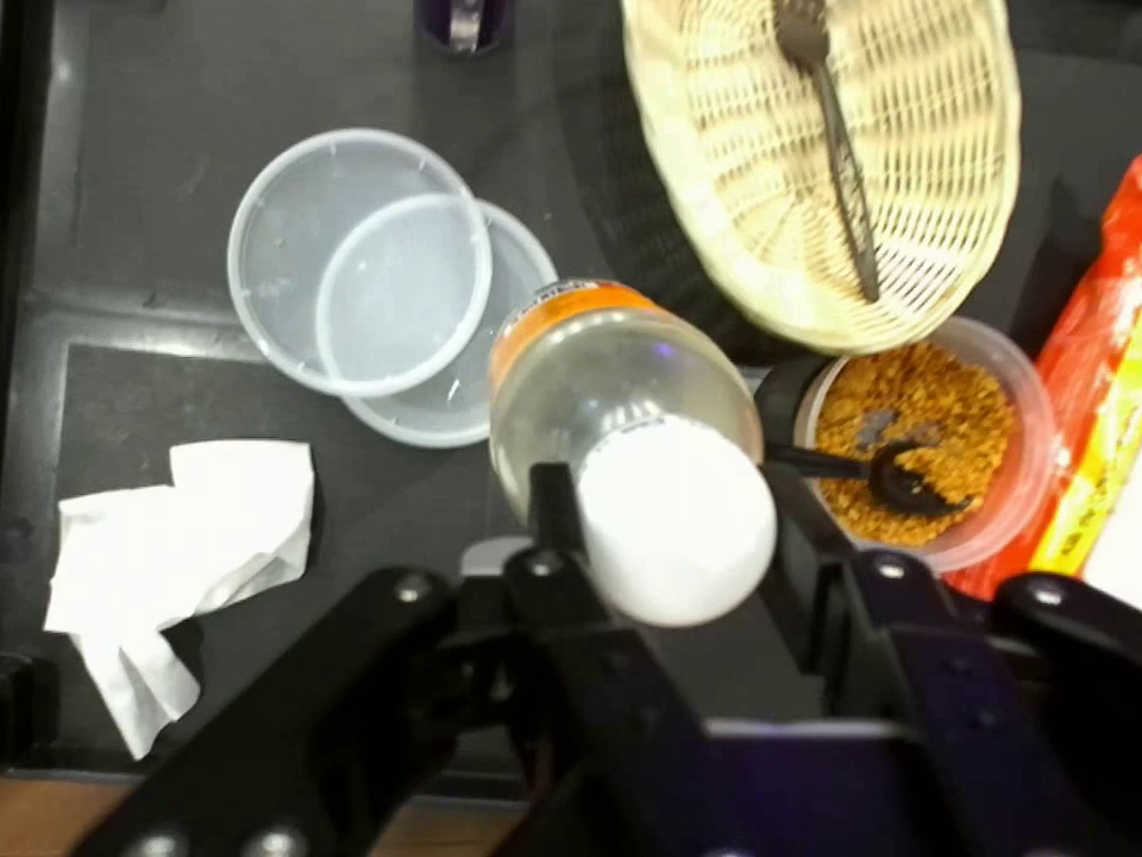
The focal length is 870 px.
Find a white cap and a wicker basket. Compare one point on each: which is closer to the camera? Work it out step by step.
White cap: at (679, 513), depth ≈ 15.2 cm
Wicker basket: at (922, 57), depth ≈ 40.0 cm
Comparison: 15.2 < 40.0
Answer: white cap
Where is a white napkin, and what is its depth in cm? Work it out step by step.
Pixel: (171, 551)
Opposite edges: (82, 657), (262, 441)
Span in pixels = sqrt((262 - 82)^2 + (657 - 441)^2) = 281 px
Physical span ≈ 13.0 cm
Distance = focal length * physical span / span in pixels = 870 * 13.0 / 281 = 40.2 cm
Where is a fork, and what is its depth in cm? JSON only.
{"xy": [796, 37], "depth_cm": 41.6}
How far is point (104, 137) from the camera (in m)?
0.407
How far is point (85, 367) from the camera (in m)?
0.413
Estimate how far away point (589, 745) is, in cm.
8.4
